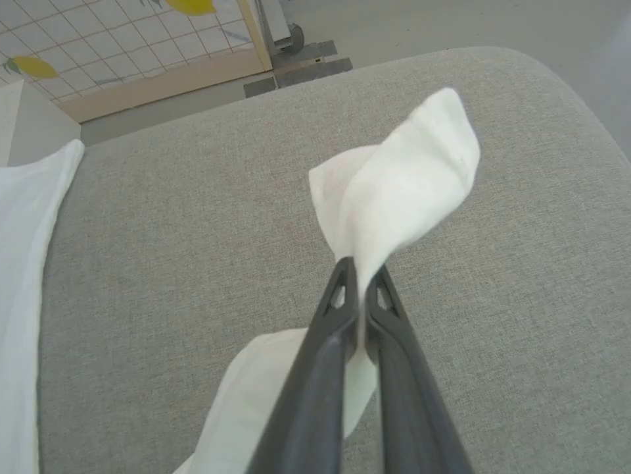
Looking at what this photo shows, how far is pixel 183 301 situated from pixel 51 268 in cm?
10.2

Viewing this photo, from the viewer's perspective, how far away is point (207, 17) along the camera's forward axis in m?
0.634

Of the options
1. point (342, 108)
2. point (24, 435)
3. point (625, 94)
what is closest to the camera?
point (24, 435)

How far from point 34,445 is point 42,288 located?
9.1cm

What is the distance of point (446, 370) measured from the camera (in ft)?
0.506

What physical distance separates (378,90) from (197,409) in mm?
241

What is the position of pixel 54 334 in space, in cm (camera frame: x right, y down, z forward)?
(-15.4, 5.7, 20.2)

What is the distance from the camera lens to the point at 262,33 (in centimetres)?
69.2

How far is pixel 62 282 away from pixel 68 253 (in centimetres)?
2.1

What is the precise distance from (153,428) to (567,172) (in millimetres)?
278

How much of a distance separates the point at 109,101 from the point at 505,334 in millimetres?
906

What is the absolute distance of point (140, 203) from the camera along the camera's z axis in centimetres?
23.5

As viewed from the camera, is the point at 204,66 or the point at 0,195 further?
the point at 204,66

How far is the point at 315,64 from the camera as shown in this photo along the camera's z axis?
0.752 m

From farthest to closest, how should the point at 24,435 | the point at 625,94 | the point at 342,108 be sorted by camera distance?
the point at 625,94, the point at 342,108, the point at 24,435

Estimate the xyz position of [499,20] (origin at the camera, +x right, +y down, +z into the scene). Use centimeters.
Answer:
(44.0, -52.0, 72.2)

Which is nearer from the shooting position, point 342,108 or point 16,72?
point 342,108

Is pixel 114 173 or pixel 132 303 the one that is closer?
pixel 132 303

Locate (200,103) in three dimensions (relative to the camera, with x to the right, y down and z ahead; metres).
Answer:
(-0.265, -0.308, 0.772)

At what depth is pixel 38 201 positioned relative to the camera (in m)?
0.255

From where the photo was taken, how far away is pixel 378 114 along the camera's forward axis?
0.764ft

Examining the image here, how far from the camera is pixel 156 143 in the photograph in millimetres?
263

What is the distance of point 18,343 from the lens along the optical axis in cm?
20.2
